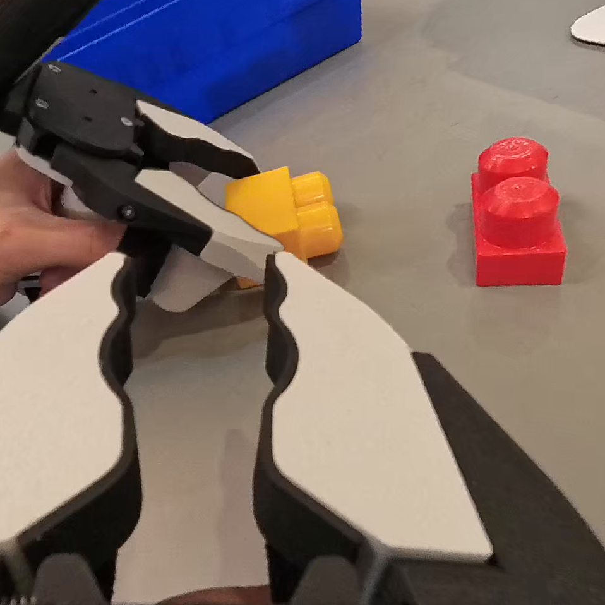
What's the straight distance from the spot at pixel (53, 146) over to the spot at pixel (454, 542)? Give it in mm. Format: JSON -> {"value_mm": 200}
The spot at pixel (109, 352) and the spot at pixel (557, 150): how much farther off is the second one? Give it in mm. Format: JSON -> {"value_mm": 219}
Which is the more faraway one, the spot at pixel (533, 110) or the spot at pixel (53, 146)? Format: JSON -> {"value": "spot at pixel (533, 110)"}
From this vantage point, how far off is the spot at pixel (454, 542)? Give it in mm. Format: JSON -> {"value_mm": 68}
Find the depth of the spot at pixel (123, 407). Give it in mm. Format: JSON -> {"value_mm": 78}
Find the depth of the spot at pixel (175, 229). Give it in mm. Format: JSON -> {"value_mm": 206}
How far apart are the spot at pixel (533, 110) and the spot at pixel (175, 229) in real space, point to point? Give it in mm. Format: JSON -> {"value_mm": 246}
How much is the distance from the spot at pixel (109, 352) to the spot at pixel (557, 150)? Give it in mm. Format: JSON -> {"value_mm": 290}
